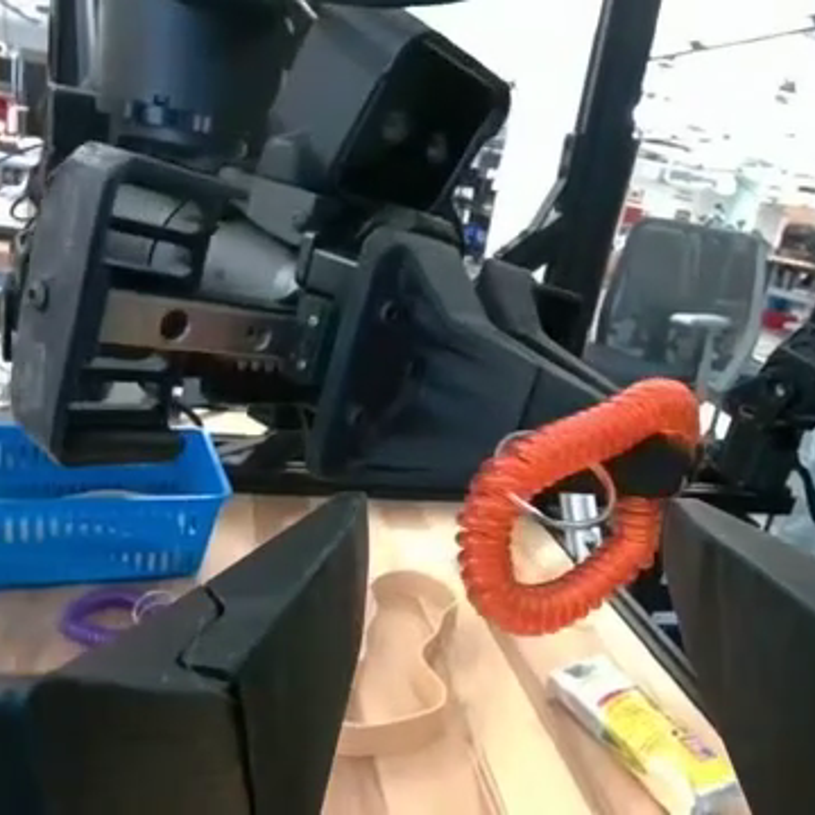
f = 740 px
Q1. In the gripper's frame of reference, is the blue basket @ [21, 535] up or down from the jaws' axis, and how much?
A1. The up/down offset of the blue basket @ [21, 535] from the tool axis, in the gripper's frame, is 13.3 cm down.

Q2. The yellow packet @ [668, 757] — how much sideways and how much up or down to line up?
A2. Move the gripper 8.7 cm to the right and 20.0 cm down.

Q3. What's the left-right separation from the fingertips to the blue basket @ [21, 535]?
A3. It comes to 23.4 cm to the left.

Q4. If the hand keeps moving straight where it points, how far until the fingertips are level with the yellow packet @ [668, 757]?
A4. The yellow packet @ [668, 757] is 15.7 cm ahead.

